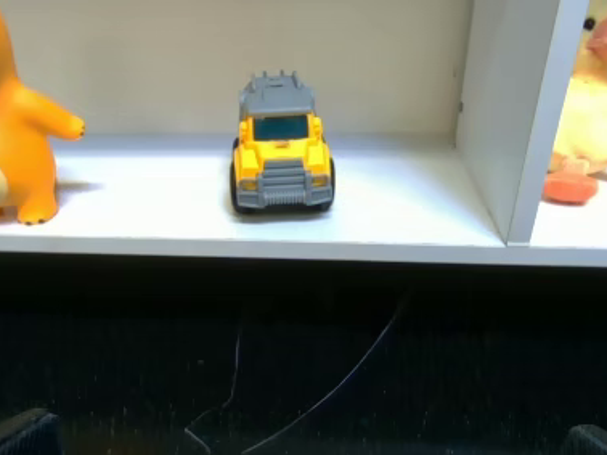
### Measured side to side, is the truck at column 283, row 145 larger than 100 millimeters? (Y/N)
N

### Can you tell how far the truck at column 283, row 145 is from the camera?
30.1 centimeters

